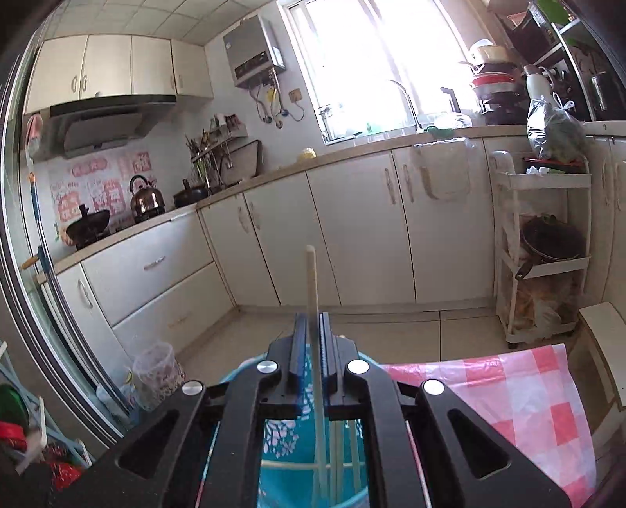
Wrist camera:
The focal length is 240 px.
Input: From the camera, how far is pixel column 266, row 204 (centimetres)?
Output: approx. 112.0 cm
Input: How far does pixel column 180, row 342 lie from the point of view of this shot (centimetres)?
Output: approx. 111.2 cm
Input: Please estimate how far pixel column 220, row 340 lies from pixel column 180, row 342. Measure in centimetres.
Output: approx. 24.5 cm
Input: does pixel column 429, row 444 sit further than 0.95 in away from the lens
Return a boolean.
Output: true
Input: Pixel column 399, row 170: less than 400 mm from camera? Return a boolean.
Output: false
